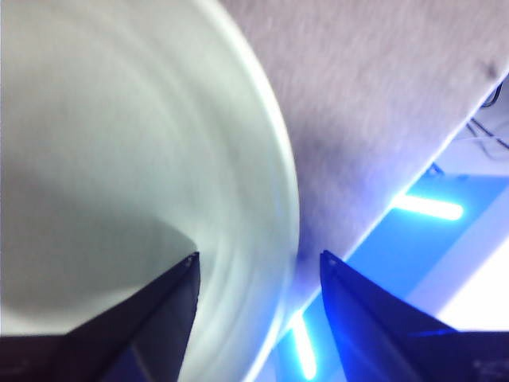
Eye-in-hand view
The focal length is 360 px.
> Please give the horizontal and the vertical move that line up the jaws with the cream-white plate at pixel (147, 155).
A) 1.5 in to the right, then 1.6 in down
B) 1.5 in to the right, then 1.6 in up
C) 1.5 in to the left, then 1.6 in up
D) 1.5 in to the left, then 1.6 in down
C)
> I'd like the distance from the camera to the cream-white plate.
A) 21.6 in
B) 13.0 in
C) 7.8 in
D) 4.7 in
D)
